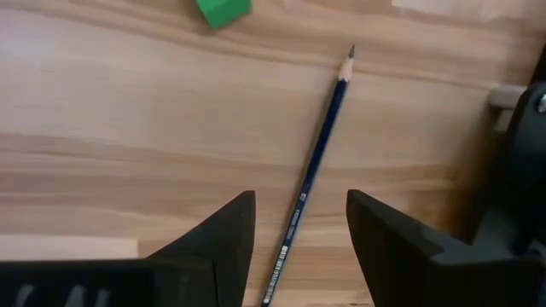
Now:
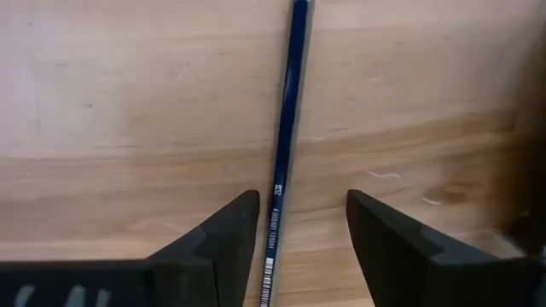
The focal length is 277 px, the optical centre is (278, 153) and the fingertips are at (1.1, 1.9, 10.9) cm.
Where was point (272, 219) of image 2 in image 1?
[294, 217]
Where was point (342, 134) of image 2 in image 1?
[347, 165]
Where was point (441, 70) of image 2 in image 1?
[415, 135]
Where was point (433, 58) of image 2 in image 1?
[412, 127]
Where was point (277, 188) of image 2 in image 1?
[302, 195]
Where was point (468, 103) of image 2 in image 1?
[429, 158]
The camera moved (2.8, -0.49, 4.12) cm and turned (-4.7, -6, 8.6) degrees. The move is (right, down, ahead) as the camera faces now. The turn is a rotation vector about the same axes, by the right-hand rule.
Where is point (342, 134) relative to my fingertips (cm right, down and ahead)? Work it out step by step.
Same point in image 1: (347, 165)
Lens distortion: small
Corrected for the turn = (347, 165) rotated by (4.7, 6, -8.6) degrees = (378, 129)
Disparity in x = 378 - 342 = 36 px
Pixels from centre = 378 - 278 = 100 px
Depth = (focal length * move right - pixels from centre * move ahead) / disparity = (277 * 2.8 - 100 * 4.12) / 36 = (775.6 - 412) / 36 = 363.6 / 36 = 10.1 cm
Right of the camera = (x - centre x) * depth / focal length = (342 - 278) * 10.1 / 277 = 2.3 cm
Down from the camera = (y - centre y) * depth / focal length = (134 - 153) * 10.1 / 277 = -0.7 cm
From the fingertips = (right, down, depth) - fingertips = (2.3, -0.7, 10.1) - (1.1, 1.9, 10.9) = (1.2, -2.6, -0.8) cm
Between the fingers? no
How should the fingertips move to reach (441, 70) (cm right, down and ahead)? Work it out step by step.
Same point in image 1: (415, 135)
Lens distortion: small
Corrected for the turn = (415, 135) rotated by (4.7, 6, -8.6) degrees = (449, 86)
Disparity in y = 86 - 70 = 16 px
Pixels from centre = 86 - 153 = -67 px
Depth = (focal length * move down - pixels from centre * move ahead) / disparity = (277 * (-0.49) - (-67) * 4.12) / 16 = (-135.73 - (-276.04)) / 16 = 140.31 / 16 = 8.8 cm
Right of the camera = (x - centre x) * depth / focal length = (441 - 278) * 8.8 / 277 = 5.2 cm
Down from the camera = (y - centre y) * depth / focal length = (70 - 153) * 8.8 / 277 = -2.6 cm
From the fingertips = (right, down, depth) - fingertips = (5.2, -2.6, 8.8) - (1.1, 1.9, 10.9) = (4.1, -4.5, -2.1) cm
Between the fingers? no
